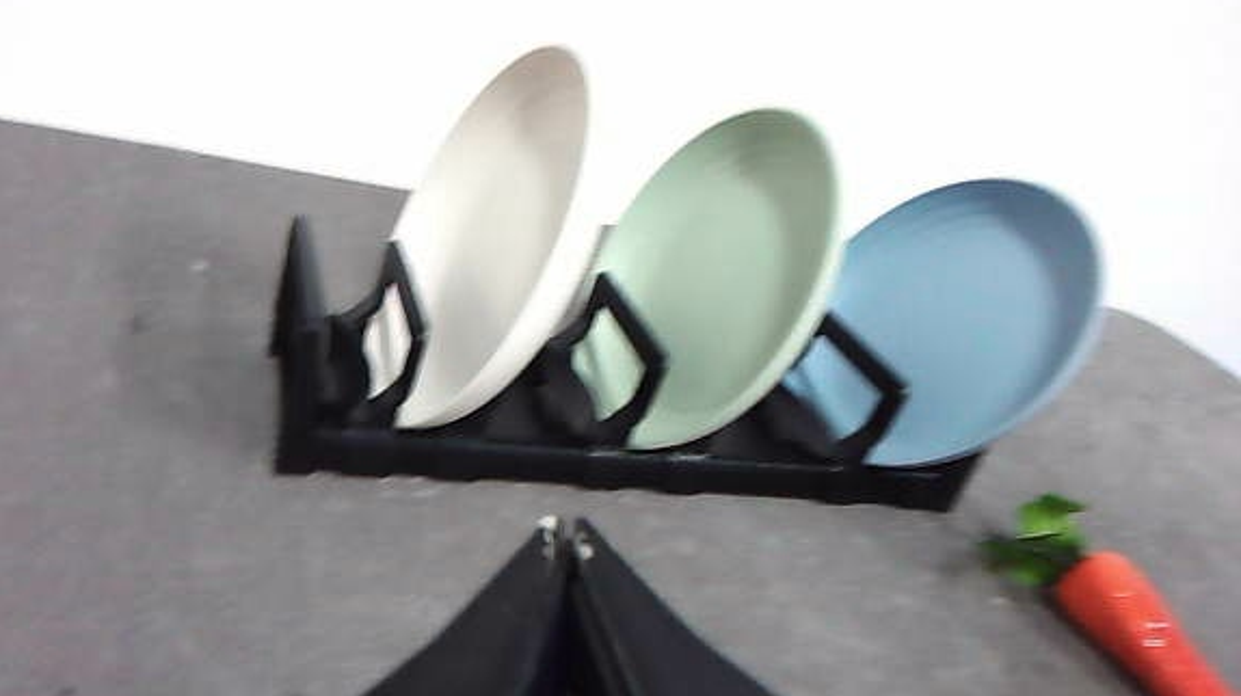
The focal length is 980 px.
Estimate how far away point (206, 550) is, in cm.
39.6
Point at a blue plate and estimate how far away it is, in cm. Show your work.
Position in the image: (982, 316)
Endpoints: (866, 342), (1099, 286)
Span in the image = sqrt((1099 - 866)**2 + (342 - 286)**2) = 240 px
Actual span ~ 13.3 cm
Distance = focal length * actual span / span in the image = 980 * 13.3 / 240 = 54.3 cm
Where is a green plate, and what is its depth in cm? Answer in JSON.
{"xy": [721, 277], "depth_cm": 54.6}
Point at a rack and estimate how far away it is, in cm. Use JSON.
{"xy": [509, 457], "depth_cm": 49.0}
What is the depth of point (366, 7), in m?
0.728
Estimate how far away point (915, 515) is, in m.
0.578
